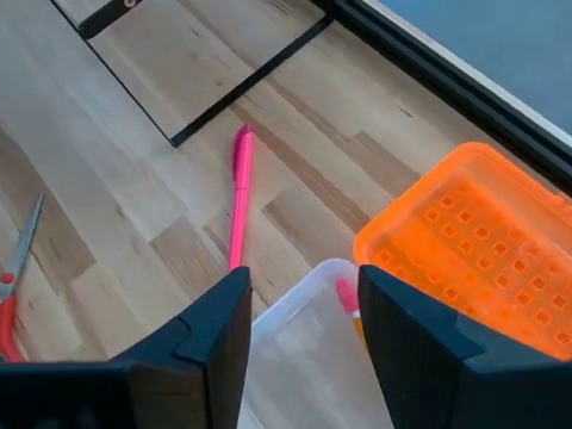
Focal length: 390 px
Compare the depth of the point at x=354, y=337 and the point at x=473, y=58. Which is farther?
the point at x=473, y=58
Compare the depth of the point at x=243, y=174 and the point at x=344, y=274. Which is farther?
the point at x=243, y=174
What's the range from the camera to the point at x=184, y=290? Report lengths in inches.
around 12.4 inches
Please compute the straight-line distance between the point at x=156, y=230 and the orange lid located at x=493, y=274. Report lengths in inches.
around 10.8 inches
Please tell me the depth of the orange lid located at x=493, y=274 as seen from the camera. Report lengths in inches.
around 11.5 inches
From this vantage point, how far off is the point at x=553, y=138? Report lengths in inches.
around 12.2 inches
